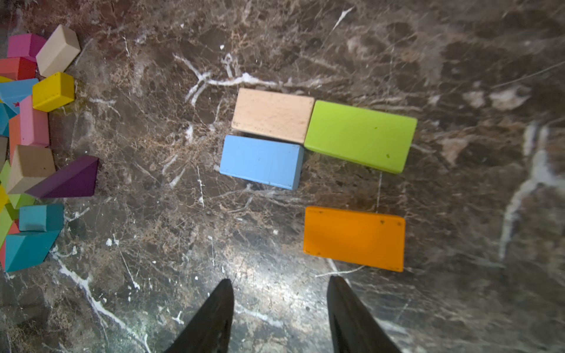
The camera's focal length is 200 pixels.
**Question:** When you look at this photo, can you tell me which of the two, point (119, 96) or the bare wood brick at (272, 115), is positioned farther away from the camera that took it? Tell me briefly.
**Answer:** Point (119, 96), by depth.

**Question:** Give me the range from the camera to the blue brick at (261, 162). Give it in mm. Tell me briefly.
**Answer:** Maybe 141 mm.

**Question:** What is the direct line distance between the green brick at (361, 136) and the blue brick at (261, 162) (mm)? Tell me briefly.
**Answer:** Somewhere around 68 mm.

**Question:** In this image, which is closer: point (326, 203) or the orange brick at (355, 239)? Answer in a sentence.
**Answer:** It's the orange brick at (355, 239).

